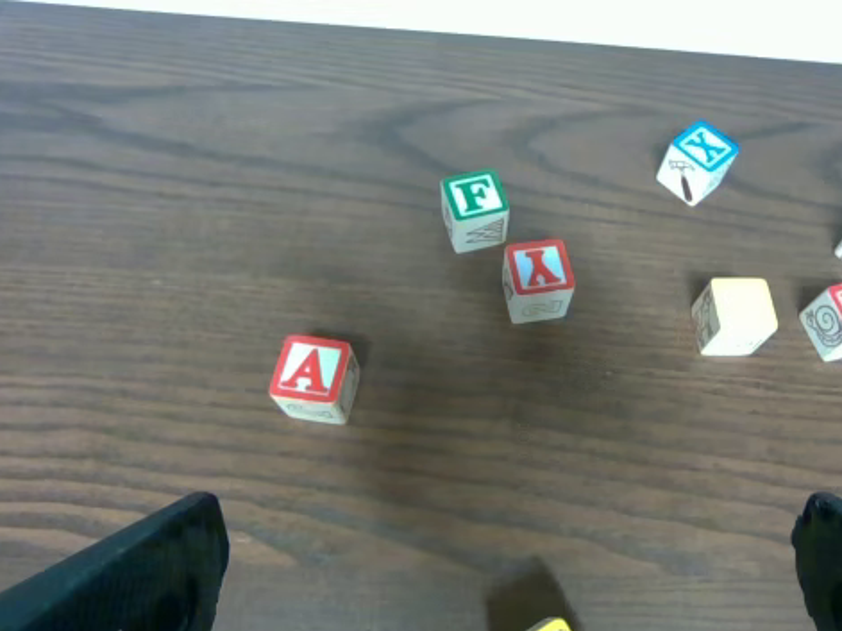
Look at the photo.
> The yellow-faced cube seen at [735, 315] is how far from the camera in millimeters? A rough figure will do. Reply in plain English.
Roughly 284 mm.
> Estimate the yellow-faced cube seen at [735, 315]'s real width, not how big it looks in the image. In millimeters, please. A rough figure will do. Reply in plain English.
Something like 41 mm.
